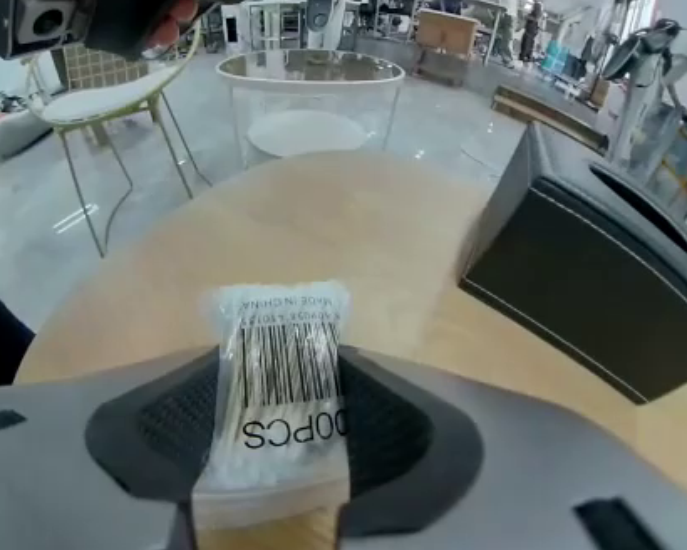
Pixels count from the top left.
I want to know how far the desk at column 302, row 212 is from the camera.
0.211 meters

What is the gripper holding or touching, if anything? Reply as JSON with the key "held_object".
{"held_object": "clear plastic packet with a barcode"}

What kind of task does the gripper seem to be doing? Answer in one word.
Grasping

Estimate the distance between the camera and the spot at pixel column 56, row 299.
0.493 meters

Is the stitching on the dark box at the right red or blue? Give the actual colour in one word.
White

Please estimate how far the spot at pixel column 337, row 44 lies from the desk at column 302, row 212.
3.169 meters

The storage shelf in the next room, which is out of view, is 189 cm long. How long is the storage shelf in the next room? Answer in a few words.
189 cm long

